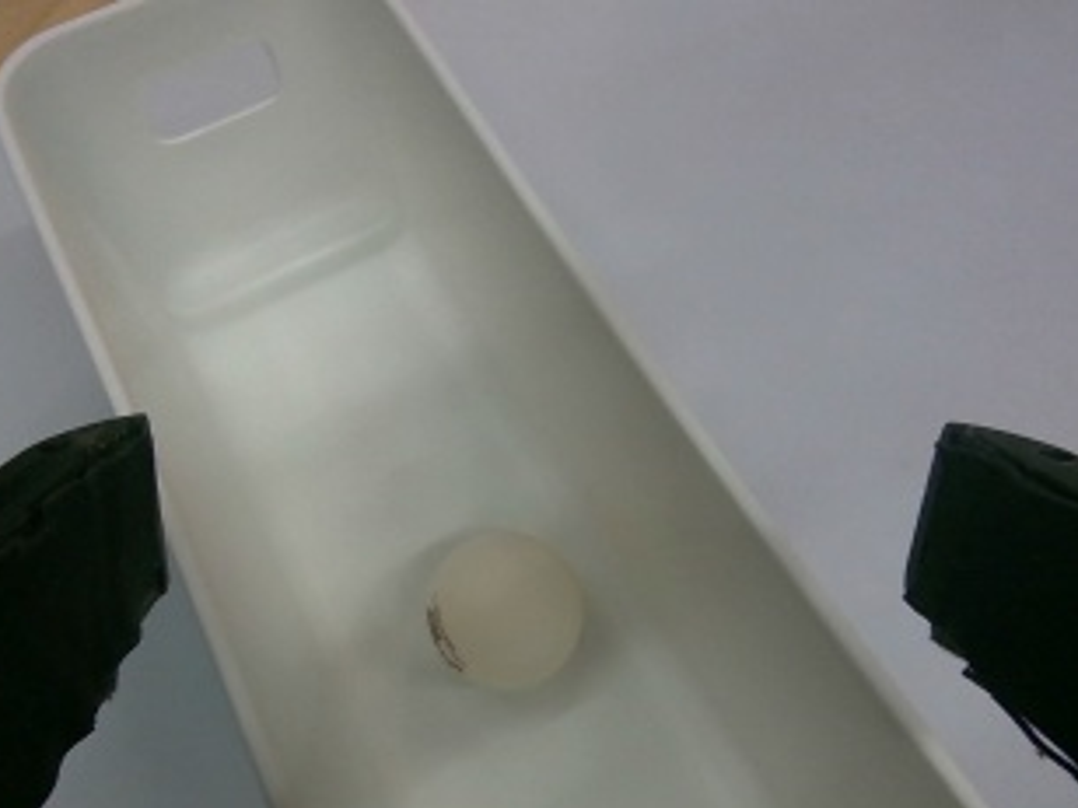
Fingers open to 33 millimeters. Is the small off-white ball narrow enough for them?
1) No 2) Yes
1
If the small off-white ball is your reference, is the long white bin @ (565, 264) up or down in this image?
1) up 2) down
1
